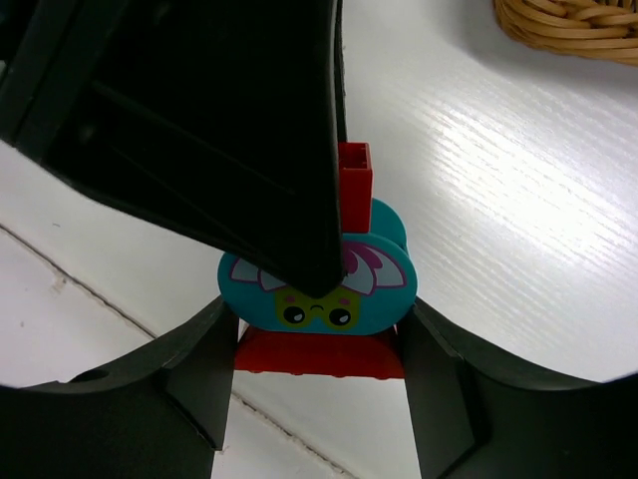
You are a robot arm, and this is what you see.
Which one is farther, camera-wise: the spot at <263, 302> or the spot at <555, 94>? Answer: The spot at <555, 94>.
Relative to the camera, is the spot at <15, 207> nearer than the spot at <611, 147>? Return a boolean. Answer: False
The spot at <382, 242> vs the spot at <89, 204>, which is nearer the lens? Answer: The spot at <382, 242>.
Distance of the spot at <15, 207> relative to the spot at <143, 439> (centimetres)? Answer: Roughly 28.8 cm.
Estimate the camera's range to the spot at <143, 439>. (in centimetres) Answer: Roughly 6.8 cm.
I need the actual distance from the spot at <555, 94> to the spot at <382, 242>, not the on-screen one. (in centimetres) Answer: Roughly 14.6 cm.
